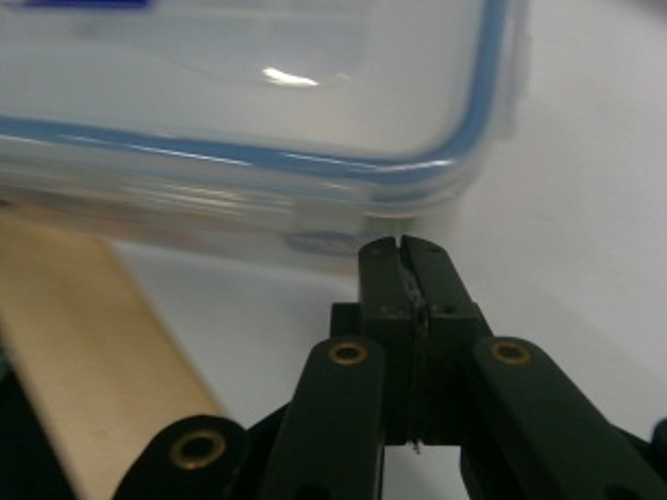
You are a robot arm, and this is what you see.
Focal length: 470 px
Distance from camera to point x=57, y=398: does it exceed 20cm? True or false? False
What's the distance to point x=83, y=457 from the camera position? About 15.3cm
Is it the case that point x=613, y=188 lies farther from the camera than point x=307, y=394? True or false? True
